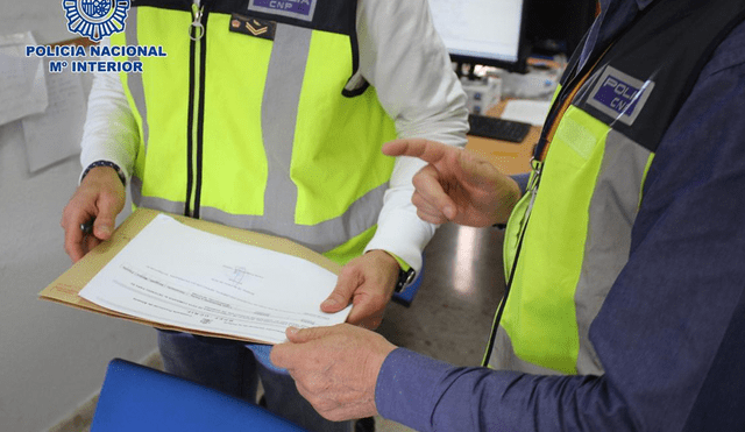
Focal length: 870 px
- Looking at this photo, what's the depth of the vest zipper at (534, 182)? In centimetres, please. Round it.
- Roughly 102 centimetres.
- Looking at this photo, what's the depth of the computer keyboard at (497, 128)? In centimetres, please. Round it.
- Roughly 201 centimetres.
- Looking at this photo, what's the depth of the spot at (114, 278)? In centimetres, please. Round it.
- Roughly 106 centimetres.
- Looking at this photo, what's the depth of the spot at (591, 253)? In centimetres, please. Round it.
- Roughly 85 centimetres.
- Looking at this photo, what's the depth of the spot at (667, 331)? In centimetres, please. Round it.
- Roughly 73 centimetres.
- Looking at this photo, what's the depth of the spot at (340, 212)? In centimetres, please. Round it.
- Roughly 124 centimetres.
